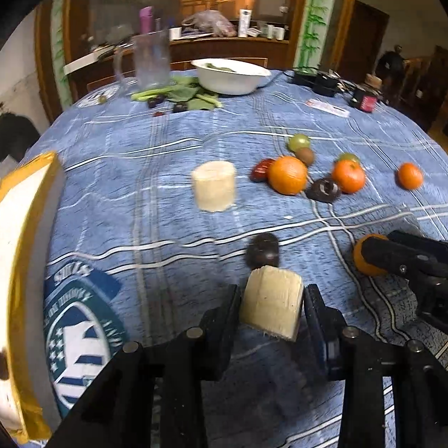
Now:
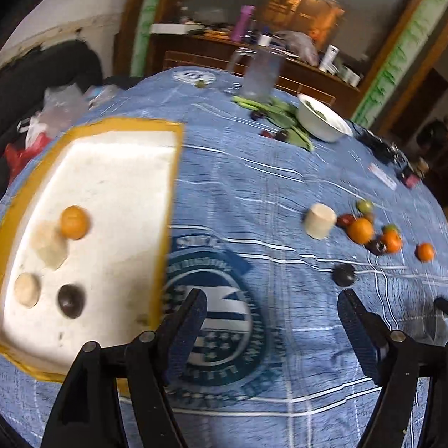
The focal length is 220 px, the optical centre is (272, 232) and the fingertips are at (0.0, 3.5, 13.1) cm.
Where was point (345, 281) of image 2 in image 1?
[264, 262]
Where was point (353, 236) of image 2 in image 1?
[278, 187]
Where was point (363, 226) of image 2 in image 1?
[285, 167]
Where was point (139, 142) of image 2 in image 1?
[26, 188]
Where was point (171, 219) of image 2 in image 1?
[51, 255]
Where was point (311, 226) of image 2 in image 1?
[199, 197]
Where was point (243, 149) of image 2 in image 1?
[128, 143]
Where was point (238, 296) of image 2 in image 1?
[96, 332]
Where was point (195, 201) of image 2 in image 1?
[71, 225]
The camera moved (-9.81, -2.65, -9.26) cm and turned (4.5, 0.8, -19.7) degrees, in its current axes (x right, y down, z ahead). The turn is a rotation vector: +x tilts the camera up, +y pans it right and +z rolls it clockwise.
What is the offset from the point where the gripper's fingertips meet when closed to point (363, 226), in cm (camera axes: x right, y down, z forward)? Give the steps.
Match in image 1: (285, 167)
Lens distortion: too large to triangulate
Depth ≈ 27.5 cm
Right of the camera ≈ 12.1 cm
Down from the camera ≈ -0.9 cm
Offset = (right, down, depth) − fingertips = (12.1, -0.9, 27.5) − (0.0, 3.5, 13.1) = (12.1, -4.4, 14.4) cm
If I closed now, would that point be between the fingertips? no
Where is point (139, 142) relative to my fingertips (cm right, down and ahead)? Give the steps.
Match in image 1: (26, 188)
Lens distortion: too large to triangulate
Depth ≈ 23.6 cm
Right of the camera ≈ -17.7 cm
Down from the camera ≈ -12.1 cm
Offset = (right, down, depth) − fingertips = (-17.7, -12.1, 23.6) − (0.0, 3.5, 13.1) = (-17.7, -15.6, 10.5) cm
If I closed now, would that point be between the fingertips? no
